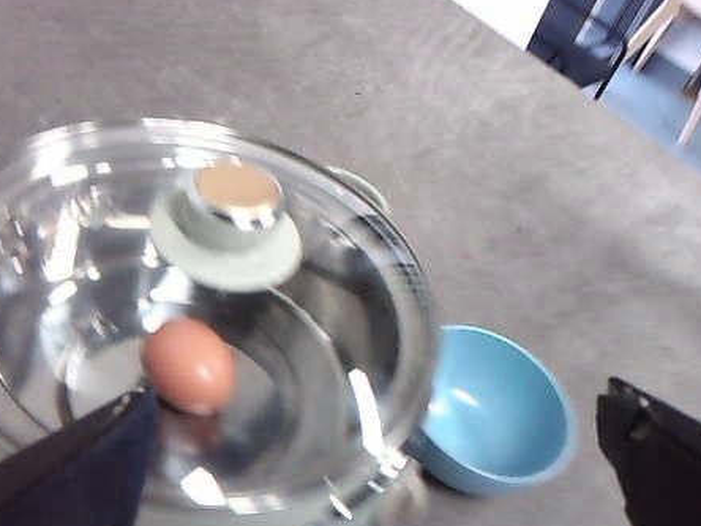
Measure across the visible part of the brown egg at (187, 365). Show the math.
Actual span ≈ 5.7 cm
Edge pixels: (152, 334), (228, 403)
Span in the image = √((228 − 152)² + (403 − 334)²) = 103 px
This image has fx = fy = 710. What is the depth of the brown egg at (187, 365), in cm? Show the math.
Distance = focal length × actual span ÷ span in the image = 710 × 5.7 ÷ 103 = 39.3 cm
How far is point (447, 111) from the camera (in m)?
0.838
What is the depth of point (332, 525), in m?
0.315
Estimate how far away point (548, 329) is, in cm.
61.8
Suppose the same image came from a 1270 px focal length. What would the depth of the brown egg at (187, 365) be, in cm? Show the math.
Distance = focal length × actual span ÷ span in the image = 1270 × 5.7 ÷ 103 = 70.3 cm
